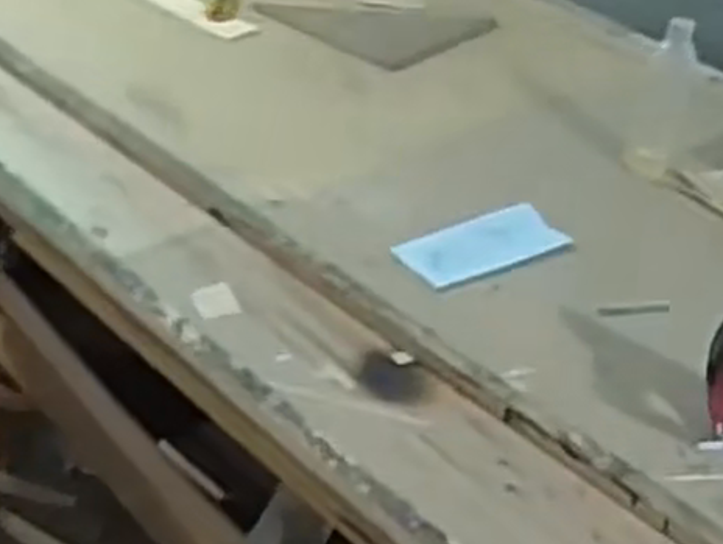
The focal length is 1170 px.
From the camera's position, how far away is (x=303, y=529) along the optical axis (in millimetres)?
1445

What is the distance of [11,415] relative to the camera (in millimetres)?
2171

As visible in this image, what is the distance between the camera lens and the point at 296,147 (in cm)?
169.2

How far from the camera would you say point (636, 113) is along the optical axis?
1.677 metres

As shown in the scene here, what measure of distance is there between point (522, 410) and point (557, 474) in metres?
0.128

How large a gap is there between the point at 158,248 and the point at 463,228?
0.406 metres

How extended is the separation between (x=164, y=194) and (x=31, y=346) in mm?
616

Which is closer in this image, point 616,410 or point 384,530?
point 384,530

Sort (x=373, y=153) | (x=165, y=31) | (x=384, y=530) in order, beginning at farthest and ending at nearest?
(x=165, y=31)
(x=373, y=153)
(x=384, y=530)

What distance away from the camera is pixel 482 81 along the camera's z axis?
1.864m

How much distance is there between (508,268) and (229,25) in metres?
0.753

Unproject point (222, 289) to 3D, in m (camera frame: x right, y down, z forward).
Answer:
(-0.163, 0.020, 1.355)

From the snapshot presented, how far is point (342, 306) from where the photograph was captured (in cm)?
133.3

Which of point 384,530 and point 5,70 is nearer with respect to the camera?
point 384,530

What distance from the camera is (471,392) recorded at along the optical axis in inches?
49.36

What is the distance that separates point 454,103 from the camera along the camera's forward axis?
1.836m

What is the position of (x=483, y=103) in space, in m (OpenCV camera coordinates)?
(0.191, -0.264, 1.840)

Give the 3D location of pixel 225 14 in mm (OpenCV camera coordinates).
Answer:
(-232, -437, 1977)

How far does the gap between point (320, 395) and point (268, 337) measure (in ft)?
0.310

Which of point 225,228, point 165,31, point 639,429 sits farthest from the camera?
point 165,31

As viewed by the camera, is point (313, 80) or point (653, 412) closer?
point (653, 412)

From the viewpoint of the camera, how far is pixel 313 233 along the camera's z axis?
1472 millimetres

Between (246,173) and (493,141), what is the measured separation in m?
0.405
